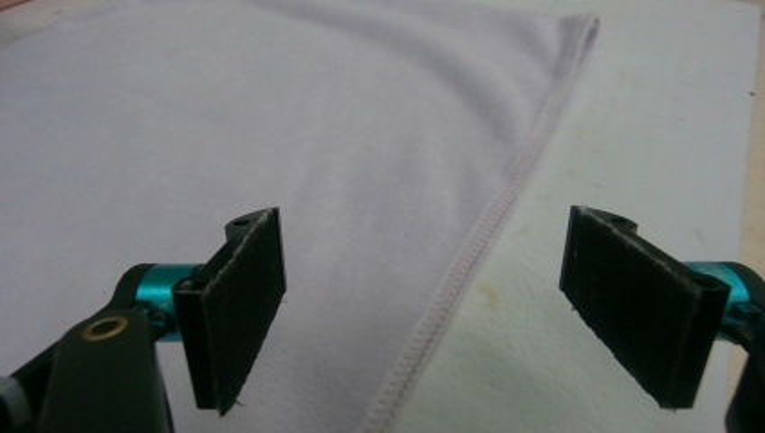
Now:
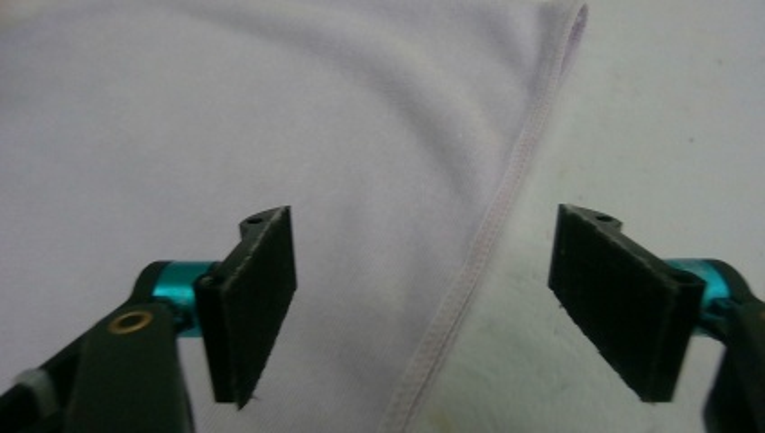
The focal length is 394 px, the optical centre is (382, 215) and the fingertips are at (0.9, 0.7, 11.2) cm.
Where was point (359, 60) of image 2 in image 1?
[412, 45]
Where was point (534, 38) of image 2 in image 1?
[557, 40]
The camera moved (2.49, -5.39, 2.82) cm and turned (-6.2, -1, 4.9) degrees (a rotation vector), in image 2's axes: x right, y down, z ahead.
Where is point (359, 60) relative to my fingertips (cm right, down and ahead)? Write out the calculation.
In image 1: (412, 45)
Lens distortion: small
With the camera's turn undone = (412, 45) rotated by (6.2, 1, -4.9) degrees = (403, -11)
Parallax in y = -11 - 60 = -71 px
Pixels from centre = -11 - 215 = -226 px
Depth = (focal length * move down - pixels from centre * move ahead) / parallax = (394 * (-5.39) - (-226) * 2.82) / (-71) = (-2123.66 - (-637.32)) / (-71) = -1486.34 / (-71) = 20.9 cm
Right of the camera = (x - centre x) * depth / focal length = (359 - 382) * 20.9 / 394 = -1.2 cm
Down from the camera = (y - centre y) * depth / focal length = (60 - 215) * 20.9 / 394 = -8.2 cm
Offset = (right, down, depth) - fingertips = (-1.2, -8.2, 20.9) - (0.9, 0.7, 11.2) = (-2.1, -8.9, 9.7) cm
Between the fingers? no
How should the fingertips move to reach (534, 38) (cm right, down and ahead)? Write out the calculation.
In image 1: (557, 40)
Lens distortion: small
With the camera's turn undone = (557, 40) rotated by (6.2, 1, -4.9) degrees = (557, -31)
Parallax in y = -31 - 38 = -69 px
Pixels from centre = -31 - 215 = -246 px
Depth = (focal length * move down - pixels from centre * move ahead) / parallax = (394 * (-5.39) - (-246) * 2.82) / (-69) = (-2123.66 - (-693.72)) / (-69) = -1429.94 / (-69) = 20.7 cm
Right of the camera ~ 8.1 cm
Down from the camera ~ -9.4 cm
Offset = (right, down, depth) - fingertips = (8.1, -9.4, 20.7) - (0.9, 0.7, 11.2) = (7.2, -10.1, 9.5) cm
Between the fingers? no
